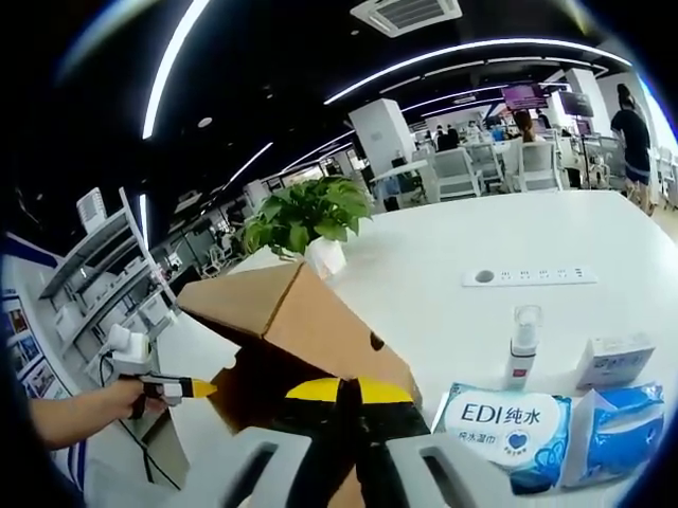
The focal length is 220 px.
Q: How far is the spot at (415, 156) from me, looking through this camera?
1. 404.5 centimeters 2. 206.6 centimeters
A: 1. 404.5 centimeters
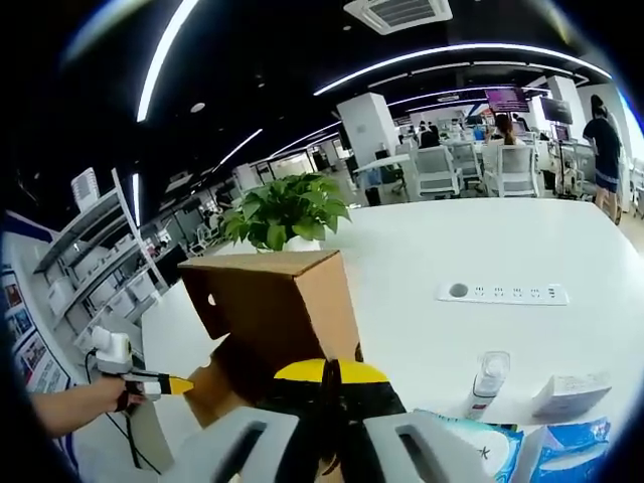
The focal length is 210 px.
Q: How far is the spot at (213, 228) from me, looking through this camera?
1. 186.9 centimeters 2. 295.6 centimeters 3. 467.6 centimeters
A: 3. 467.6 centimeters
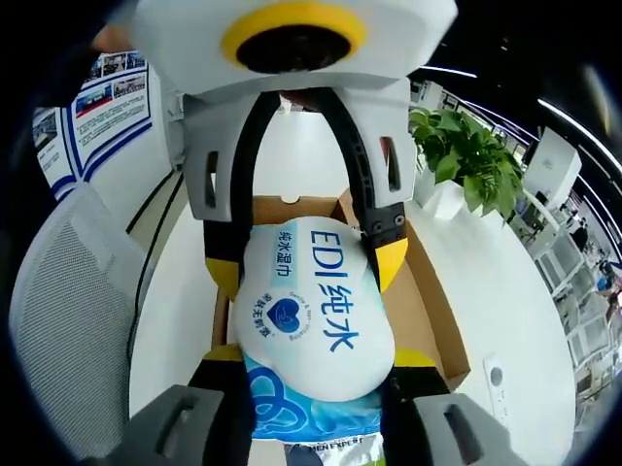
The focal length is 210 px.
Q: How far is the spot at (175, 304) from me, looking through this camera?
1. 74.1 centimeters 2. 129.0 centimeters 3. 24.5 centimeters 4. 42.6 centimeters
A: 3. 24.5 centimeters
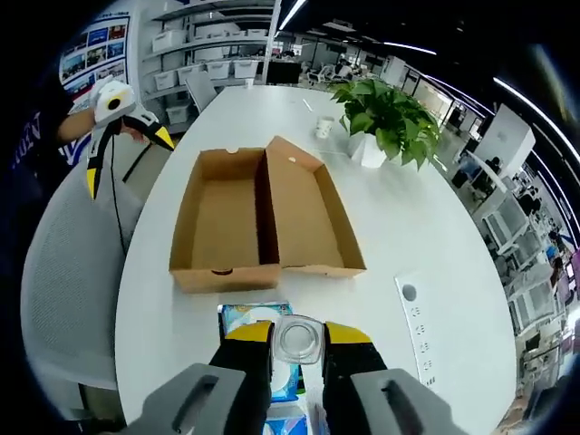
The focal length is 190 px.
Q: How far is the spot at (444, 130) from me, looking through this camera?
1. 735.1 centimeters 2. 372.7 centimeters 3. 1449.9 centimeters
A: 2. 372.7 centimeters
